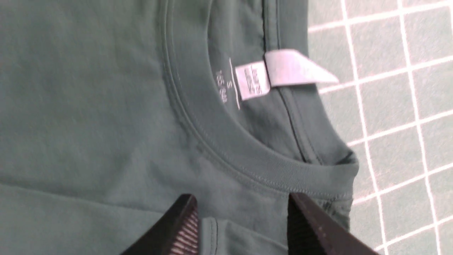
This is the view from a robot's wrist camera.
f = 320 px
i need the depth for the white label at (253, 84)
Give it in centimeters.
Roughly 20.2 centimeters.

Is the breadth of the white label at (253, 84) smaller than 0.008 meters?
no

